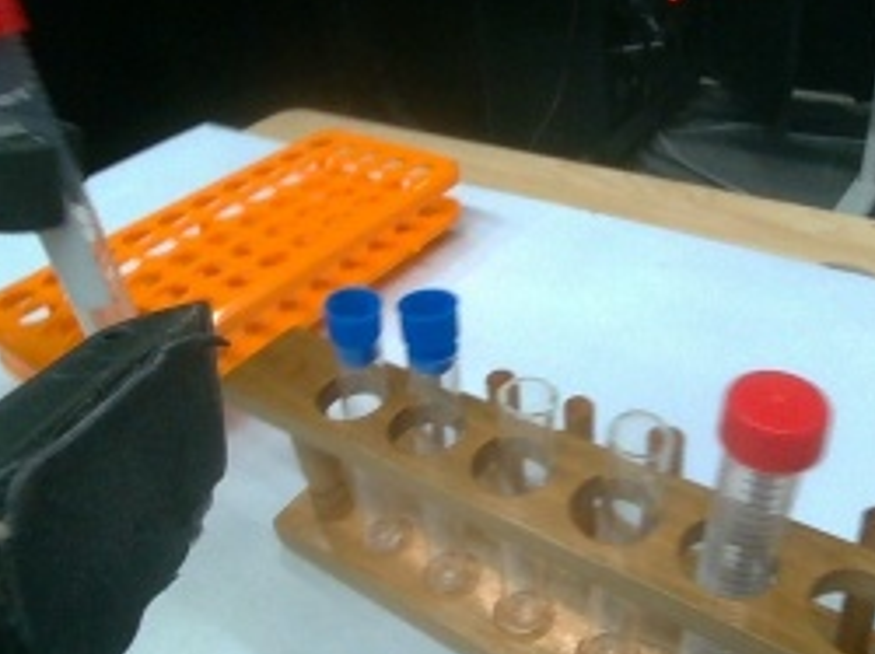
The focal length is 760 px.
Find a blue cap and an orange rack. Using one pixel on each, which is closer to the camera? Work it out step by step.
Blue cap: at (428, 306), depth ≈ 20.7 cm
Orange rack: at (299, 229), depth ≈ 40.6 cm
Compare the depths: 20.7 < 40.6
Closer: blue cap
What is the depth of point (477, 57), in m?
1.64
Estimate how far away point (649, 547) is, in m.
0.18
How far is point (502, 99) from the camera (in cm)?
168.4
